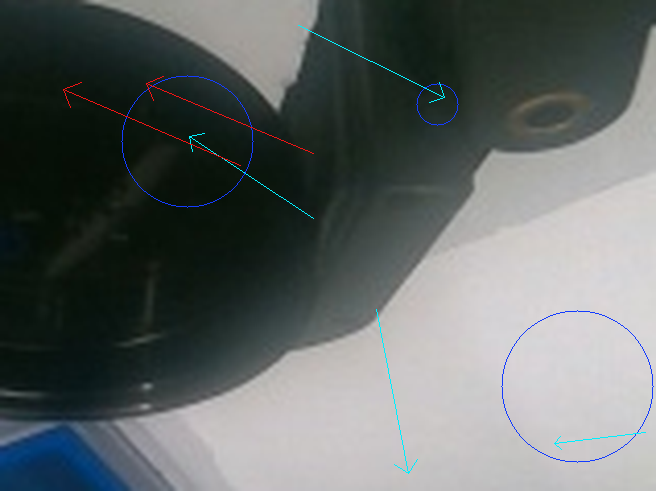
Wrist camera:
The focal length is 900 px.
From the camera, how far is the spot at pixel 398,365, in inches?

9

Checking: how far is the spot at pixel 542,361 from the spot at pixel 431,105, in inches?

7

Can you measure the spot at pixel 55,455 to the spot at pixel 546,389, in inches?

5

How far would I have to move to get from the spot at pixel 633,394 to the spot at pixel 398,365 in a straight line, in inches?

2

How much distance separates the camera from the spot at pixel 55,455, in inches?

9

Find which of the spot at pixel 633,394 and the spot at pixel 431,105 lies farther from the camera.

spot at pixel 633,394

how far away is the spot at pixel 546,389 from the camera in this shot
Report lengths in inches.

9

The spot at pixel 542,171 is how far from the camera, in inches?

8

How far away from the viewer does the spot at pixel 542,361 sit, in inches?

9

